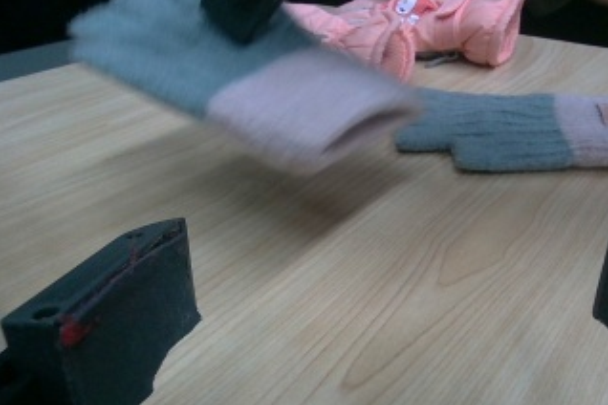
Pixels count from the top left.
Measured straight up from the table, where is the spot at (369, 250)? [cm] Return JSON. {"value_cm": 0.0}
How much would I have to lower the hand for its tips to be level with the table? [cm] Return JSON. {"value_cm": 5.1}
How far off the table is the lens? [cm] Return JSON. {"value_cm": 12.6}
